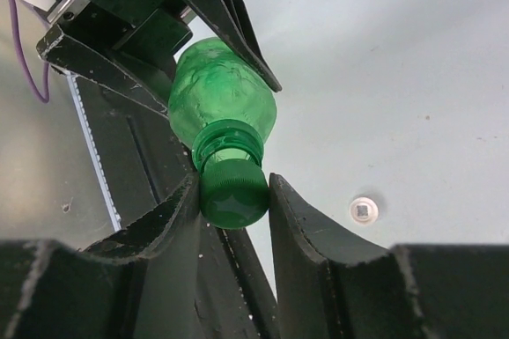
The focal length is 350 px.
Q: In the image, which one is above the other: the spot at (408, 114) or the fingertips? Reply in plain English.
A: The spot at (408, 114) appears above the fingertips in the image.
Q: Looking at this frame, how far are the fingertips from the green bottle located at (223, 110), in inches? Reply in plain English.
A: Roughly 1.9 in.
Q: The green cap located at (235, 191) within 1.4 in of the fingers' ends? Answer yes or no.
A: Yes
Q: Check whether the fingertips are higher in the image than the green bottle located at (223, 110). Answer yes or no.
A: No.
